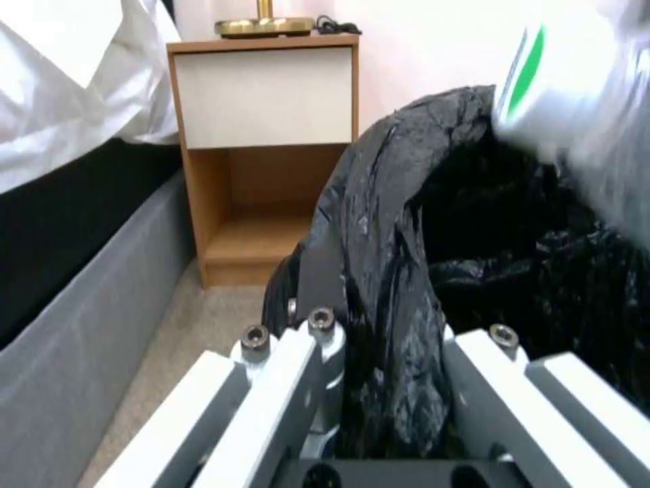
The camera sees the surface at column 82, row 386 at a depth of 50 centimetres.
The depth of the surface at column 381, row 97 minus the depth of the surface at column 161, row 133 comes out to 27 centimetres.
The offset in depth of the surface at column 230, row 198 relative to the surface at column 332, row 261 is 94 centimetres.
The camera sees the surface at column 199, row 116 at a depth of 71 centimetres.
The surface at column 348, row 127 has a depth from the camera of 72 centimetres.
